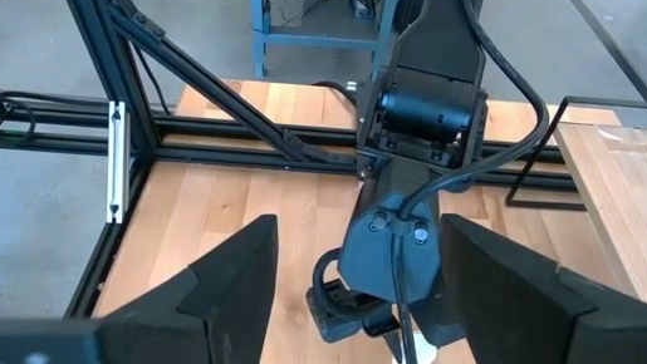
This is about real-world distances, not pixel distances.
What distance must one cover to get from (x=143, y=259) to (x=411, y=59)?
39.4 cm

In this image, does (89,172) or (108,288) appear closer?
(108,288)

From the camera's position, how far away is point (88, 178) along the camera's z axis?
1558 millimetres

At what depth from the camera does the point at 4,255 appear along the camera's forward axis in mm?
1341

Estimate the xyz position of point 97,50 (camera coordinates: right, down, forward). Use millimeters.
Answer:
(-251, -146, 433)

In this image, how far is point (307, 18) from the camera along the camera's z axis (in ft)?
6.533

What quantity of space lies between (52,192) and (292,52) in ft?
4.286

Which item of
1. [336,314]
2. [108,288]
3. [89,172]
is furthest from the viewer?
[89,172]

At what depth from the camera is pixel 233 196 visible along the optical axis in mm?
551

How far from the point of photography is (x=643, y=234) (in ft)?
1.232

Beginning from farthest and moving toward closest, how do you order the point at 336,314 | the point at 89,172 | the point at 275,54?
the point at 275,54 → the point at 89,172 → the point at 336,314

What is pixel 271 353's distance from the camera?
43.2 cm

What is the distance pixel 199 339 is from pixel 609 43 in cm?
316.6

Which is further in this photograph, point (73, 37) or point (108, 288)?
point (73, 37)

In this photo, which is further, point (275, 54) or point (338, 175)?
point (275, 54)

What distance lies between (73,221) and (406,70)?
5.008 ft

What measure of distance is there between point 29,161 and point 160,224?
1.461 metres

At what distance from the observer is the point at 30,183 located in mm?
1527

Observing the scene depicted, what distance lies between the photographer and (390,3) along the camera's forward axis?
5.576 ft

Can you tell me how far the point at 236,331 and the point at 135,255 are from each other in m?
0.475

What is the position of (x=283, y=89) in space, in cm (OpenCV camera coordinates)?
(-7.0, -16.1, 69.2)

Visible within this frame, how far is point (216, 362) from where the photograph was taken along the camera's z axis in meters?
0.061

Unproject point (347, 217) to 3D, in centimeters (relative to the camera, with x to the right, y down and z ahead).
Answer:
(3.2, 4.7, 54.2)
